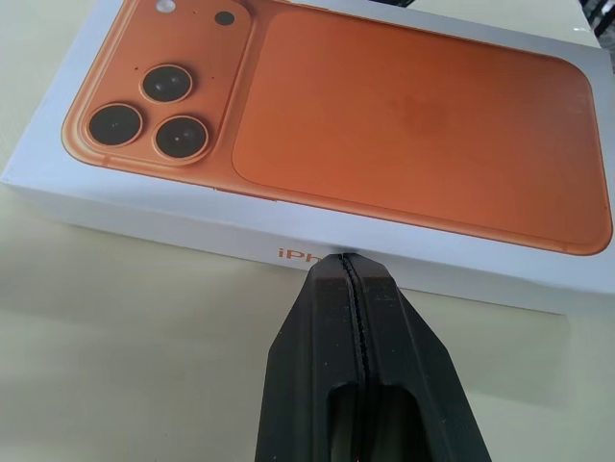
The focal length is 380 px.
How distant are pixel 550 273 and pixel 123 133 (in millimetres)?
116

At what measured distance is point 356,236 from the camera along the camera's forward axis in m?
0.09

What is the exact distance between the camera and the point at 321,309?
6.8 centimetres

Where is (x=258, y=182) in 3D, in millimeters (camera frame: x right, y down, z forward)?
(-12, -13, 97)

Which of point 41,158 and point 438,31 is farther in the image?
point 438,31

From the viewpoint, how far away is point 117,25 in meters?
0.11

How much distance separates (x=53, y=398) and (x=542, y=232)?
5.28 inches

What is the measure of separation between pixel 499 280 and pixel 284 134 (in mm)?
68

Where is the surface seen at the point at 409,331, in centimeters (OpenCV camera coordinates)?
(1.7, 1.7, 6.4)

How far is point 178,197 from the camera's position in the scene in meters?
0.10

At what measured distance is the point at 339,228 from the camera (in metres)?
0.09

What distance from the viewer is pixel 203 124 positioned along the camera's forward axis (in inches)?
4.05

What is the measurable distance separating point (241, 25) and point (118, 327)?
0.318 feet

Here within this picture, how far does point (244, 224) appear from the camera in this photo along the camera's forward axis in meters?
0.09

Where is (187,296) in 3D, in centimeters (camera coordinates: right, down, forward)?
(-3.5, 1.8, 11.0)

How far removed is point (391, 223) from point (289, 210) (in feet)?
0.08

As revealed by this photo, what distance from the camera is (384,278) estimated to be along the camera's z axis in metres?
0.07

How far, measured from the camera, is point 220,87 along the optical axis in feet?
0.35

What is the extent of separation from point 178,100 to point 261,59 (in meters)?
0.03
